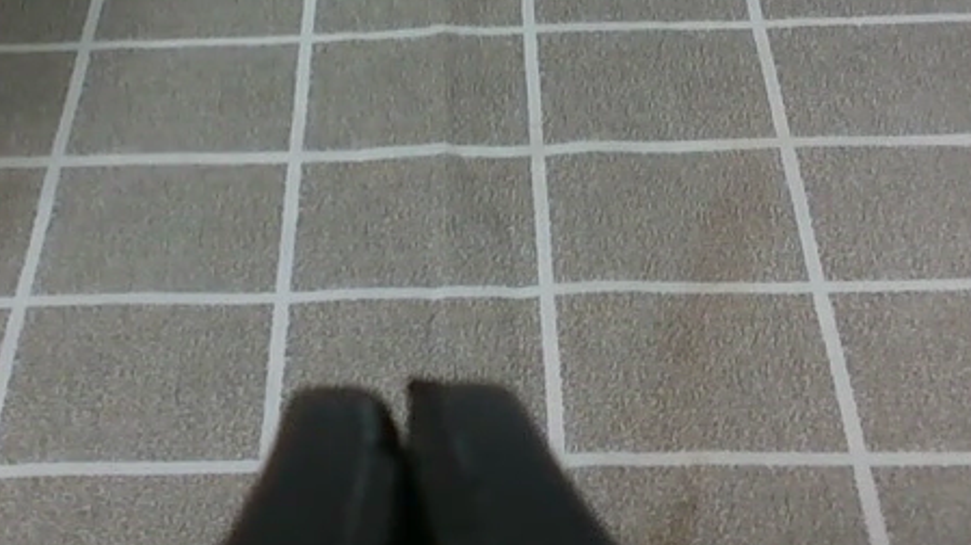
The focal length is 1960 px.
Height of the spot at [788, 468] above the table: 0 mm
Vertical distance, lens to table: 238 mm
